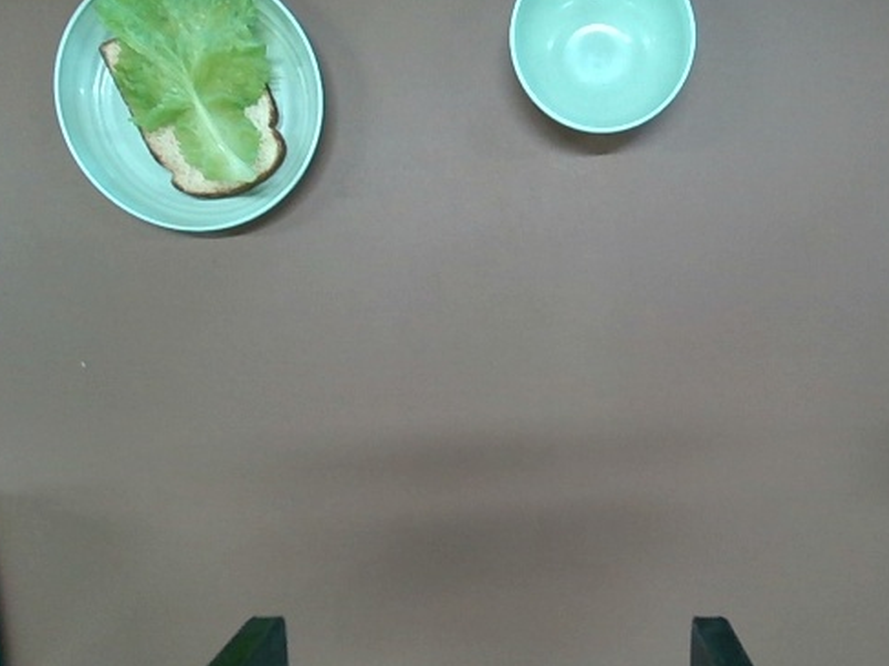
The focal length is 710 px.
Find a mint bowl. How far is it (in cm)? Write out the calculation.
Location: (605, 20)
Opposite edges: (510, 36), (694, 36)
Apparent size = 694 - 510 = 184 px
True size ≈ 13.5 cm
Distance = focal length × true size / apparent size = 710 × 13.5 / 184 = 52.1 cm
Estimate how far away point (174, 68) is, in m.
0.519
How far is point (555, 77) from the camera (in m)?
0.548
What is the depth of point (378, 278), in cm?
57.6
